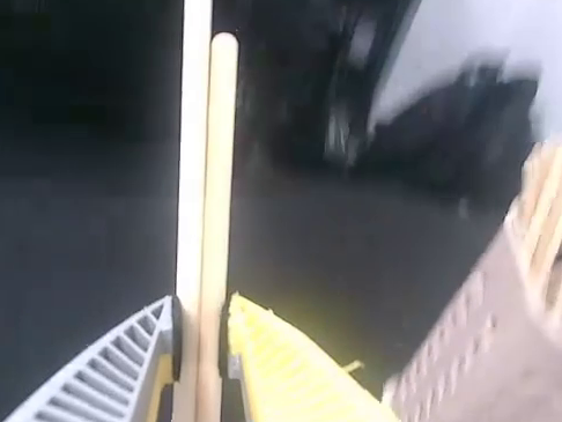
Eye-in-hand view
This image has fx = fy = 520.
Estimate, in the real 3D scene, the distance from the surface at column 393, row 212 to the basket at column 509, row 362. 261 millimeters
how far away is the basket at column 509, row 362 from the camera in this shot 231 millimeters
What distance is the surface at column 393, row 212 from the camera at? 484 millimeters
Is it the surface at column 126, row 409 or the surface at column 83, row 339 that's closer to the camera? the surface at column 126, row 409
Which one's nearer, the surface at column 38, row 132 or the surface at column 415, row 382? the surface at column 415, row 382
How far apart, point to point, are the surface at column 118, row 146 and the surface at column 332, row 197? 200 millimeters
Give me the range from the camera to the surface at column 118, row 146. 471 millimeters
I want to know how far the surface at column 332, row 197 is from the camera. 483 millimeters
